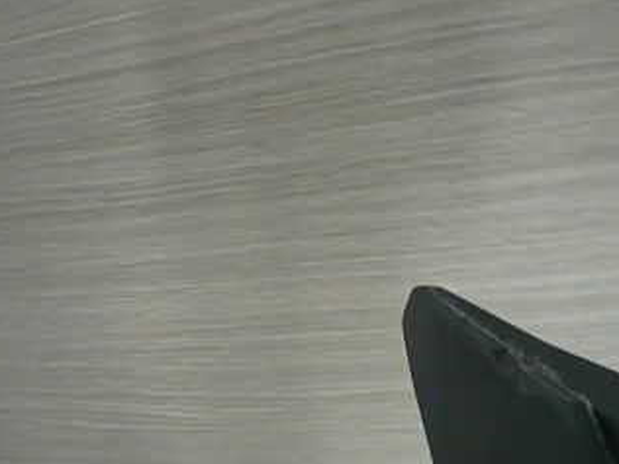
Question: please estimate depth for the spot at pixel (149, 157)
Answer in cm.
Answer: Approximately 40.7 cm.

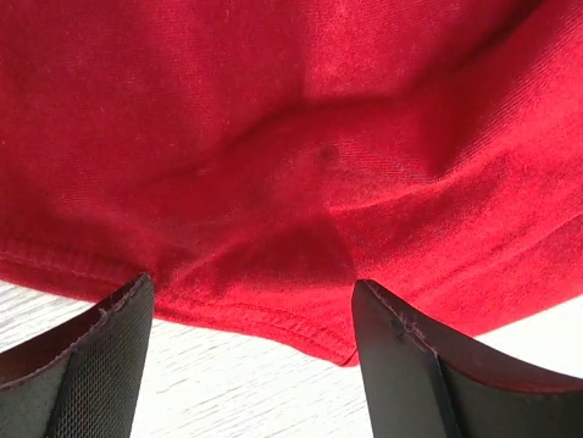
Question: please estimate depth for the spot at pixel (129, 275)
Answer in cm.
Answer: Approximately 13.8 cm.

